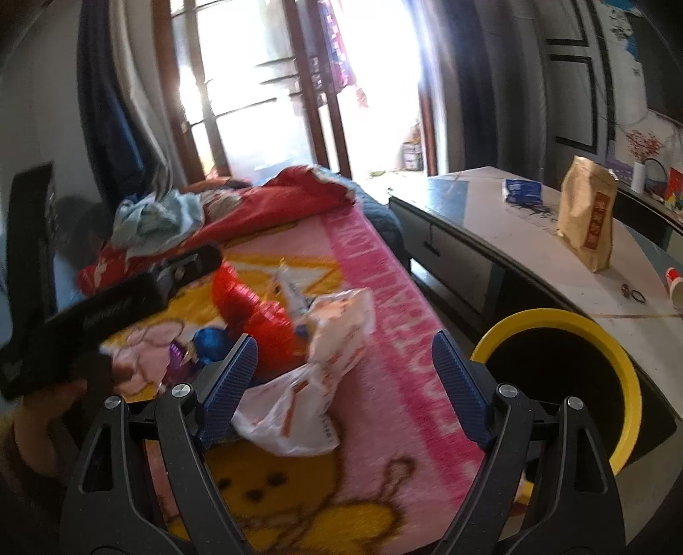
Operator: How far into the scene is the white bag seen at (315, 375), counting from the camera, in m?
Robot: 0.193 m.
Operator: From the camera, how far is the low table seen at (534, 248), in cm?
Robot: 55.8 cm.
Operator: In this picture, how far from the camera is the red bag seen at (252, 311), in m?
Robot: 0.235 m.
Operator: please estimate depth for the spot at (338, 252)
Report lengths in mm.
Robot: 420 mm.
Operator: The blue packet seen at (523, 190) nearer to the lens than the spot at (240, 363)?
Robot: No.
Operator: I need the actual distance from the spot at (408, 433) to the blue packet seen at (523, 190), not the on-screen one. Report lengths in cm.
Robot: 95.8 cm.
